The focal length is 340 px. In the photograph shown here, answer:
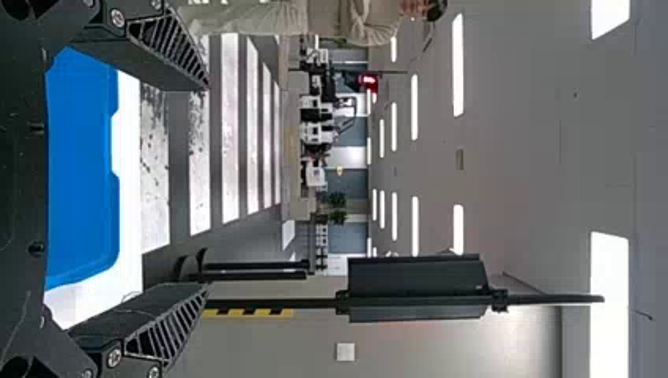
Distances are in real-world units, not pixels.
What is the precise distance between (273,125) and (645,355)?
16.800 ft

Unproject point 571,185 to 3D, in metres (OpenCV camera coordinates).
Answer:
(1.576, -0.013, 2.257)

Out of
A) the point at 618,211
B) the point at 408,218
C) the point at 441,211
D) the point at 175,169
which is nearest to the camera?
the point at 618,211

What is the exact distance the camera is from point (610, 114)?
1.94 m

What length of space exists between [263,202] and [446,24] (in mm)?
3544

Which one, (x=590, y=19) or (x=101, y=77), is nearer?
(x=101, y=77)

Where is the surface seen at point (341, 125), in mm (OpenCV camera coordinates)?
(177, -1752, 9653)

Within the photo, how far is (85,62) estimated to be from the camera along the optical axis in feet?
1.36

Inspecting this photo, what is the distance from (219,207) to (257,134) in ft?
5.73

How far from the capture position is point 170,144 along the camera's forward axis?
2.21 meters

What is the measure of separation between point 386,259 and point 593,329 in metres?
1.40

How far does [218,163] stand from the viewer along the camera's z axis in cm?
306.2

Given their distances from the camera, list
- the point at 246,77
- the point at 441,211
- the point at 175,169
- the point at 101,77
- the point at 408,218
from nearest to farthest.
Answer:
the point at 101,77 → the point at 175,169 → the point at 246,77 → the point at 441,211 → the point at 408,218

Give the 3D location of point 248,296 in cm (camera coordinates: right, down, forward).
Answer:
(-62.2, 79.0, 244.3)

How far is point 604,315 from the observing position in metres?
1.94

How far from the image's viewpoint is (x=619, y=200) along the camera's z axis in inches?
73.50

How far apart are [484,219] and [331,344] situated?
7.074 ft

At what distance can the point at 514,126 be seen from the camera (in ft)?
9.76

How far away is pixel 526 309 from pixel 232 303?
1938mm

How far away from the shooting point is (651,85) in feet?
5.54

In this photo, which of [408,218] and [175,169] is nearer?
[175,169]

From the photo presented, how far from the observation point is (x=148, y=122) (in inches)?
76.36

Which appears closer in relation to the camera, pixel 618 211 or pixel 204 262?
pixel 618 211
